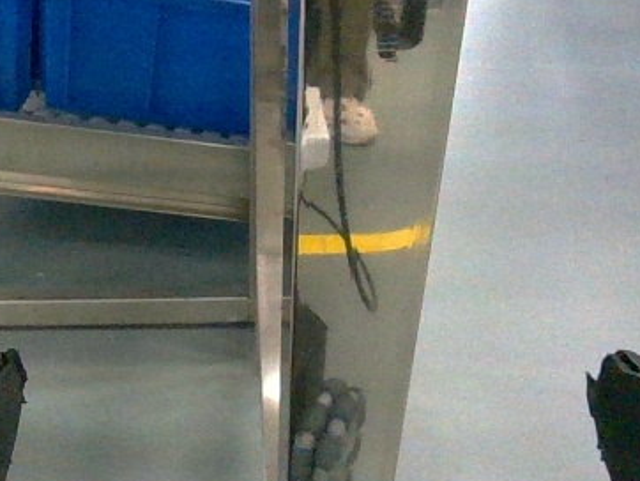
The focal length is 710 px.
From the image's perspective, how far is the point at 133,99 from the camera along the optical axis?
2.808ft

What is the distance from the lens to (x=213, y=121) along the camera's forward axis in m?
0.89

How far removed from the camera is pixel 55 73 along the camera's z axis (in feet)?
2.69

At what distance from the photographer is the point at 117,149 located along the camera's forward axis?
841 mm

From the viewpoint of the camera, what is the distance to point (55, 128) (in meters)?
0.81

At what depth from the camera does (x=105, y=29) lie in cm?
79.7

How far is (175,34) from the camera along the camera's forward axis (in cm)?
81.6

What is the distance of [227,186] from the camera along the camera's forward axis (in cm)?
88.8

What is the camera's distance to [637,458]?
0.10m

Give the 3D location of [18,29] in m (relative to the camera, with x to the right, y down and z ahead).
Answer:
(-0.352, -0.247, 0.783)
